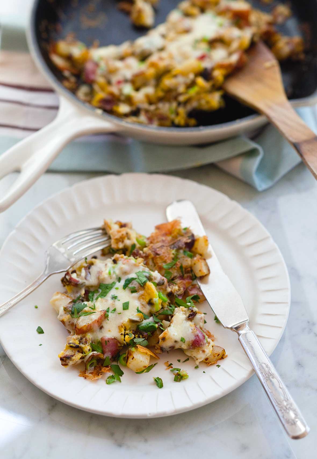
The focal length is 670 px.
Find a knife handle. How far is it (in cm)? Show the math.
Pixel: (273, 384)
Edges: (240, 325), (301, 438)
Apparent span = sqrt((301 - 240)^2 + (438 - 325)^2) = 128 px
True span: about 9.4 cm
Distance = focal length * true span / apparent span = 670 * 9.4 / 128 = 49.2 cm
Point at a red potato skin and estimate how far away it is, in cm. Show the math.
Pixel: (91, 324)
Edges: (75, 332), (105, 313)
Apparent span = sqrt((105 - 75)^2 + (332 - 313)^2) = 36 px
True span: about 2.8 cm
Distance = focal length * true span / apparent span = 670 * 2.8 / 36 = 52.1 cm
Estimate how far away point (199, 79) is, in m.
0.703
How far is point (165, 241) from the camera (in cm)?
58.7
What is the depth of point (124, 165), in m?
0.717
